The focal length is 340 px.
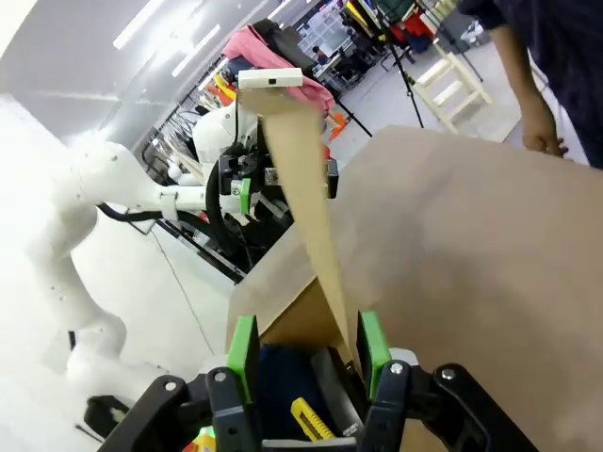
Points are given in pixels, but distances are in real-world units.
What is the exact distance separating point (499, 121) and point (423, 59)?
234.8 cm

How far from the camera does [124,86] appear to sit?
11.235ft

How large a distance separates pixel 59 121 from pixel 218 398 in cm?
363.0

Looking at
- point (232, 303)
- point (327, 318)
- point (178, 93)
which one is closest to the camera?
point (327, 318)

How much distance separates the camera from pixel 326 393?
0.304 metres

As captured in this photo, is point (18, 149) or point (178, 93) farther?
point (178, 93)

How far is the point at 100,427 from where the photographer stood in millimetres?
1571

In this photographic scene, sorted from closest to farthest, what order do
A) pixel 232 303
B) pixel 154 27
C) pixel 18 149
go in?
pixel 232 303, pixel 18 149, pixel 154 27

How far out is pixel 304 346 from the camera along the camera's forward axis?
41.0cm

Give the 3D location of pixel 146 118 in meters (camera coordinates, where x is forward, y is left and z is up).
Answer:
(5.075, 2.584, 1.924)

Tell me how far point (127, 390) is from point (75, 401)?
2055mm

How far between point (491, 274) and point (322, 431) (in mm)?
215

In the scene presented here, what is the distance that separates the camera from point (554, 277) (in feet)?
0.747

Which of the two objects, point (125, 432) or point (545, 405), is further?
point (545, 405)

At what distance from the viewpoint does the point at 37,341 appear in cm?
176.3

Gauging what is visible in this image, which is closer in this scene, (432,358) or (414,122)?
(432,358)

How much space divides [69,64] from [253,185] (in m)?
2.868

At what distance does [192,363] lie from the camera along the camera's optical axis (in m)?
1.858

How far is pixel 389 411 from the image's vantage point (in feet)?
0.280

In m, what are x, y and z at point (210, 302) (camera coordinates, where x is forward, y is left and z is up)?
(1.887, 0.521, -0.398)

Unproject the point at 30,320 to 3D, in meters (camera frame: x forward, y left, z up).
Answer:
(1.708, 1.804, -0.581)

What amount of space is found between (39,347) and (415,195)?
2519 mm

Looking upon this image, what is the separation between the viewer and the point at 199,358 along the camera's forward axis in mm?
1868
